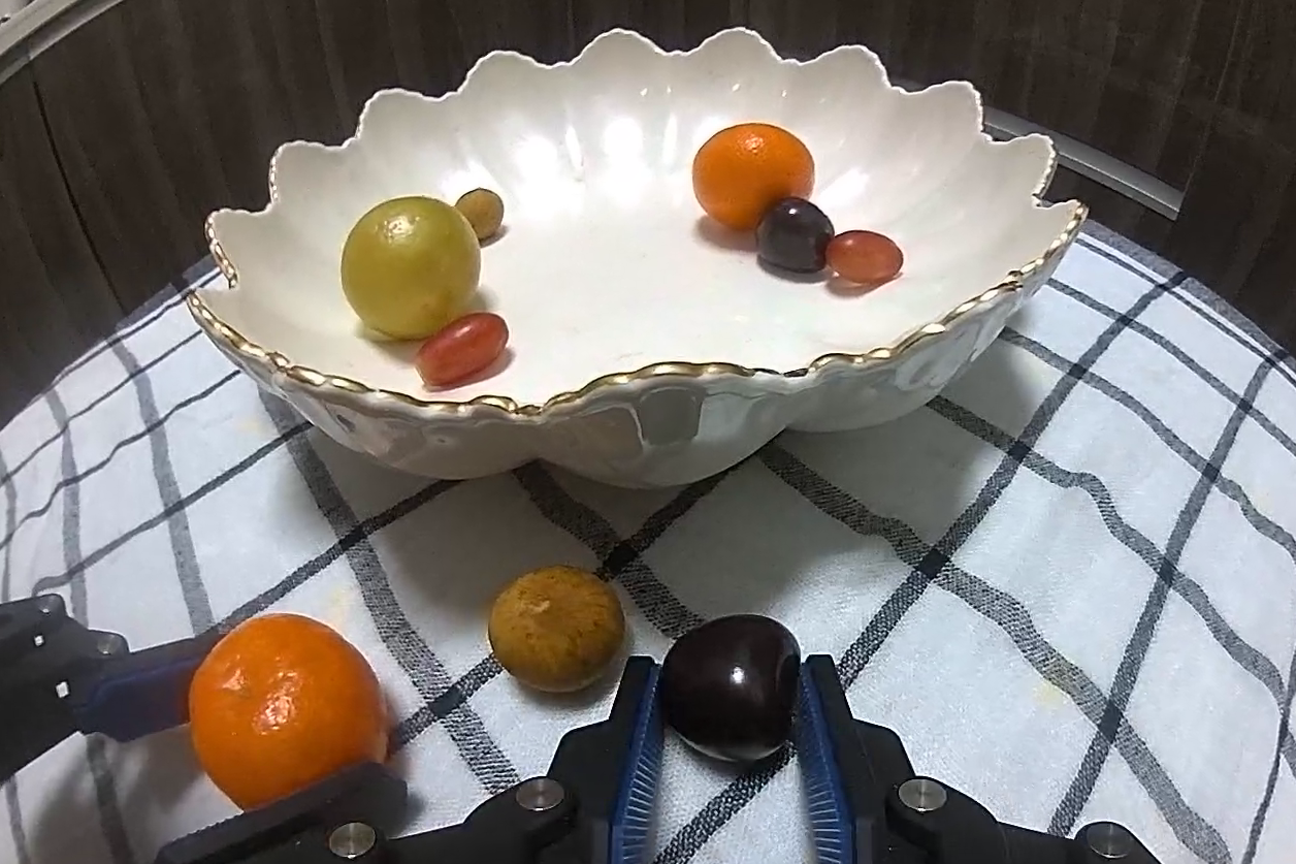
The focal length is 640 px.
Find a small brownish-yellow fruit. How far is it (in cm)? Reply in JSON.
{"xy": [556, 629], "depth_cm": 11.7}
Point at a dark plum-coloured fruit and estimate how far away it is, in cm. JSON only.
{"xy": [733, 684], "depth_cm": 10.9}
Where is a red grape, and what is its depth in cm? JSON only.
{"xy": [464, 349], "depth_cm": 17.2}
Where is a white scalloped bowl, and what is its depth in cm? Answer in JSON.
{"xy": [615, 421], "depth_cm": 9.9}
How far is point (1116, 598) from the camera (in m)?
0.141
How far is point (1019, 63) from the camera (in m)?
0.509
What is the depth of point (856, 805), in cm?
7.7
